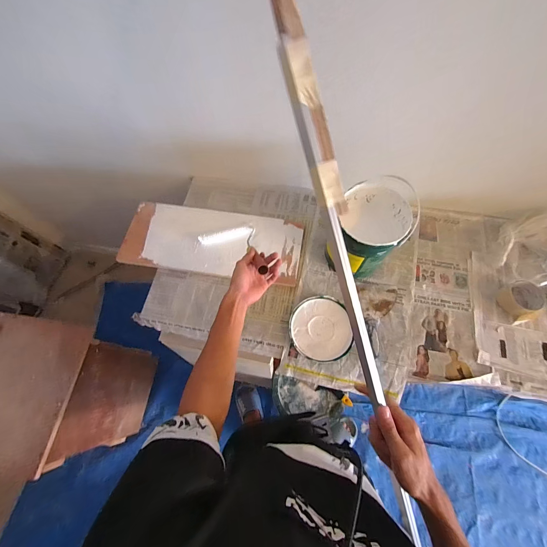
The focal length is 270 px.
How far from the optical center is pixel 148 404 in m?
1.47

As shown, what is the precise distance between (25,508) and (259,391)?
123.9 cm

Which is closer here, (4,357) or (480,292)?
(480,292)

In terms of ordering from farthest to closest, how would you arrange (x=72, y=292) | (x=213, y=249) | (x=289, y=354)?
1. (x=72, y=292)
2. (x=213, y=249)
3. (x=289, y=354)

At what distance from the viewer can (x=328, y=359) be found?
68.7 centimetres

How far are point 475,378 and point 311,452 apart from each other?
0.51m

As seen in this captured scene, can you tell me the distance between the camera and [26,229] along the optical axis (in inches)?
63.10

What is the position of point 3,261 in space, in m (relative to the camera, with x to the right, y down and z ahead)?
(-1.505, -0.065, 1.488)

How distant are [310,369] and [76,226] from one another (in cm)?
198.0

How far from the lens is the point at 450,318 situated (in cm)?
72.8

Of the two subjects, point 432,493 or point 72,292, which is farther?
point 72,292

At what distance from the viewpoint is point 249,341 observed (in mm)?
722

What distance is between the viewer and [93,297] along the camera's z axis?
1.66m

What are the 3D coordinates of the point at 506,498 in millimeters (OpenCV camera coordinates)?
(1092, 1051, 1249)

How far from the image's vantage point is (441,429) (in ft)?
4.46

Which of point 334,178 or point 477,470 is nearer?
point 334,178

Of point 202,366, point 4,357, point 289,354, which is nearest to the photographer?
point 202,366

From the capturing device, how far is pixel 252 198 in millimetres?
897

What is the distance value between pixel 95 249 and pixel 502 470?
2613mm

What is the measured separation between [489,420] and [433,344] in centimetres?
110.9

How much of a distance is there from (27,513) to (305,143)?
2045 mm

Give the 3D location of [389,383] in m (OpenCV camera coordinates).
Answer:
(0.295, 0.278, 0.677)

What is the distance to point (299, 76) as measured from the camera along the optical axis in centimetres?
29.2
